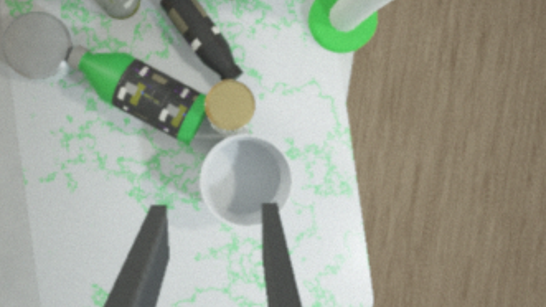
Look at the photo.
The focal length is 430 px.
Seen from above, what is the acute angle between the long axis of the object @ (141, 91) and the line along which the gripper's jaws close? 29 degrees
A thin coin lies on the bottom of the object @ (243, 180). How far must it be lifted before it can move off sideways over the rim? 8cm
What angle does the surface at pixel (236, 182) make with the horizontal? 0 degrees
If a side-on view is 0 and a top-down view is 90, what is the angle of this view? 83 degrees
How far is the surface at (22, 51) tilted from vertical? 90 degrees
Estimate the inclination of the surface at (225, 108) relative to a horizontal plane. 0 degrees
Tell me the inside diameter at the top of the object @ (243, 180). 10cm
